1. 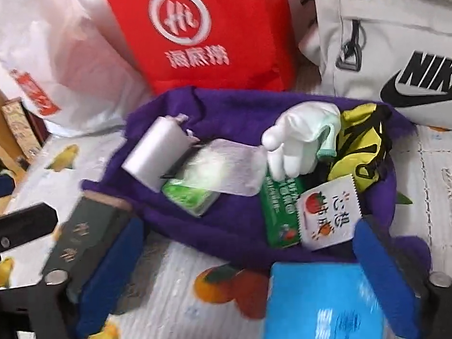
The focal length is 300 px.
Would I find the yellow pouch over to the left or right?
right
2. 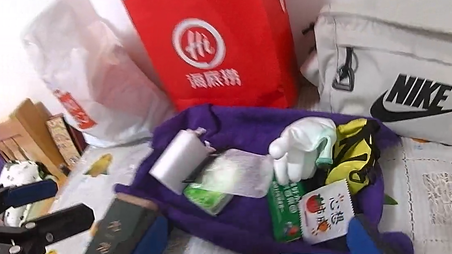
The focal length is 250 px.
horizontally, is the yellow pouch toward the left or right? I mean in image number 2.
right
